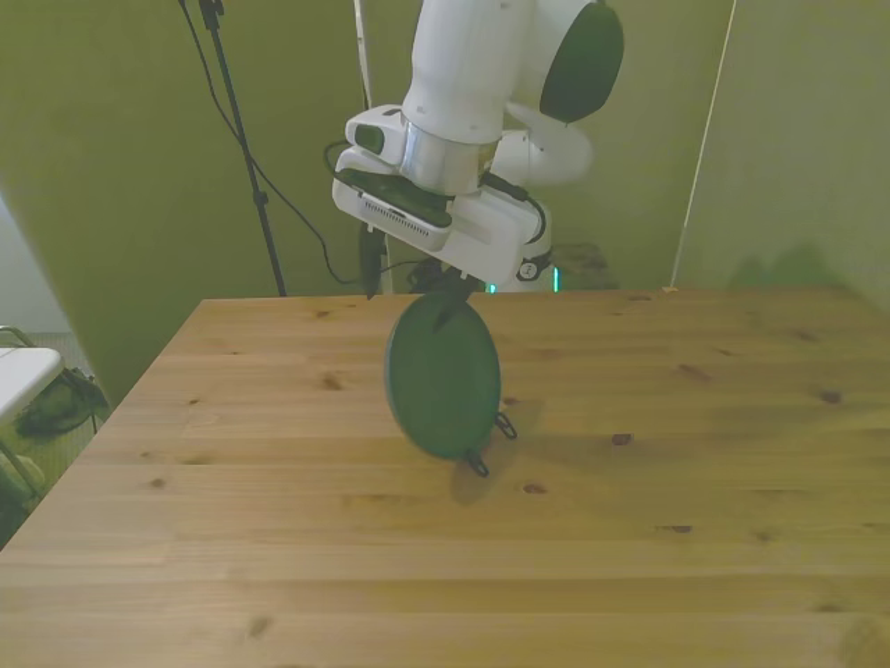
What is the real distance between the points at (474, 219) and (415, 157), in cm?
7.6
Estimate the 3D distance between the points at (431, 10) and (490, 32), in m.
0.046
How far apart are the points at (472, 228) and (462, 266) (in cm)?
4.0
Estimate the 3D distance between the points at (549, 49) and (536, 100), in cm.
4.4
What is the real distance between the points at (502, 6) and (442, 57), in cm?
5.3
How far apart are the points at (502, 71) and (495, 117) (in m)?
0.040
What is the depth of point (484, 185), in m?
0.478
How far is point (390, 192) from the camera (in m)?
0.512
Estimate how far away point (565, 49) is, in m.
0.451
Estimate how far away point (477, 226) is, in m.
0.489
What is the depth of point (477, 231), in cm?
49.2
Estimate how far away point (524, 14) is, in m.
0.384
